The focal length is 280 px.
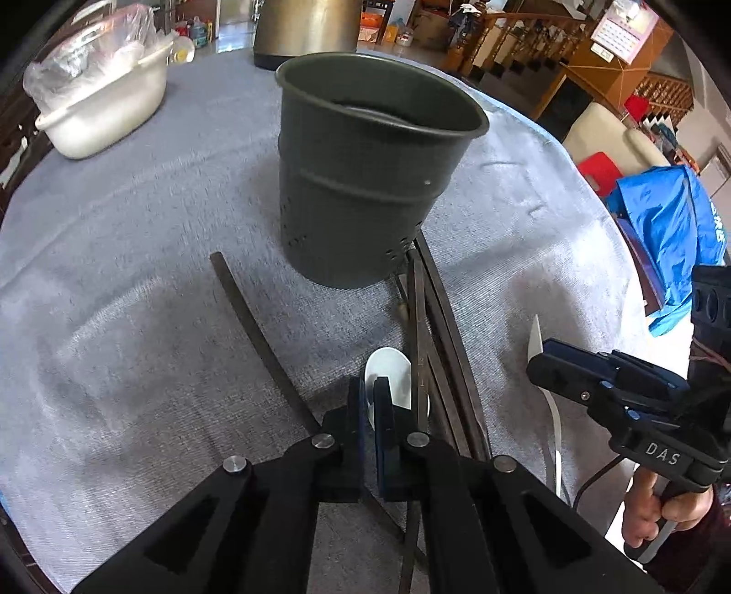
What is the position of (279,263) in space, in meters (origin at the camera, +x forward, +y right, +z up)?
(0.174, -0.055, 0.033)

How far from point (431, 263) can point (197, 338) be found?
0.159 m

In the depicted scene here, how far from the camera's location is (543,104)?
1344 mm

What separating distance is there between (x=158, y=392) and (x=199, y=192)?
156 mm

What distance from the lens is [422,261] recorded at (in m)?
0.189

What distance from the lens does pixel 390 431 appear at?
88 mm

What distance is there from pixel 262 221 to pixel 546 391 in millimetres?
248

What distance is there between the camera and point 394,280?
0.188 m

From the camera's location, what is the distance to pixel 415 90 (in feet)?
0.404

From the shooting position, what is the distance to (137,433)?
112mm

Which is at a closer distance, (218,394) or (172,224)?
(218,394)

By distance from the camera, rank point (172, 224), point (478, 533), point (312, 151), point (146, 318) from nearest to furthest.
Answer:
1. point (478, 533)
2. point (312, 151)
3. point (146, 318)
4. point (172, 224)

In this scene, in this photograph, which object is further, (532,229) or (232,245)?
(532,229)

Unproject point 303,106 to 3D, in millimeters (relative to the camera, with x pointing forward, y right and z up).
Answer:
(74, -21, 70)

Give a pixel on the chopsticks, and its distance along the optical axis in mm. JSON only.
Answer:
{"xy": [439, 347], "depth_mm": 174}

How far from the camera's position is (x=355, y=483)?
0.221 feet

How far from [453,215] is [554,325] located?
135mm

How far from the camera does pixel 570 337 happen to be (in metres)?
0.211
